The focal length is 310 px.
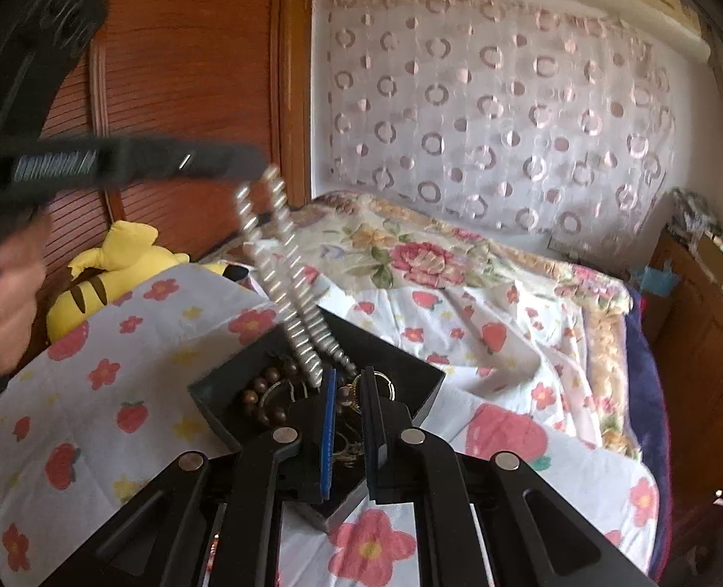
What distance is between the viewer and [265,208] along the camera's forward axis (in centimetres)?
120.1

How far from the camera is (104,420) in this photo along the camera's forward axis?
0.621 feet

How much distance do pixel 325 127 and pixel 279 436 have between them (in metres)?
2.267

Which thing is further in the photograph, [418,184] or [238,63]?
[418,184]

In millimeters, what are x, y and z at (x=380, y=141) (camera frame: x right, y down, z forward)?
(131, -1012, 1852)

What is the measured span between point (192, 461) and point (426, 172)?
6.560 ft

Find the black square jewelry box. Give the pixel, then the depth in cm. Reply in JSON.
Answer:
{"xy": [231, 388], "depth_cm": 21.0}

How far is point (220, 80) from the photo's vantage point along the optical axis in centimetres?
75.5

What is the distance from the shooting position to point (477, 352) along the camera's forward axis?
65.3 cm

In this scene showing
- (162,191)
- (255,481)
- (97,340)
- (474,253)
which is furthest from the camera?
(474,253)

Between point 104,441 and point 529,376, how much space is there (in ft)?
2.101

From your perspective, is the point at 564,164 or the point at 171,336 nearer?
the point at 171,336

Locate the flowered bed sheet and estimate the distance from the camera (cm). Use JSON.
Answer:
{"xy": [103, 363], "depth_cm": 24.1}

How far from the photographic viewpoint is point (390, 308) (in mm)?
776

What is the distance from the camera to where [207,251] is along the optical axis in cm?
99.3

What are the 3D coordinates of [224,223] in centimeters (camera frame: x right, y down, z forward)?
(-50.4, -26.3, 103.0)

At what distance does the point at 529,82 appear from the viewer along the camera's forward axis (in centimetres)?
121.0

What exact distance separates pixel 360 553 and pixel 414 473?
0.140 meters

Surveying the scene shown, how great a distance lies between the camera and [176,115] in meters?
0.679
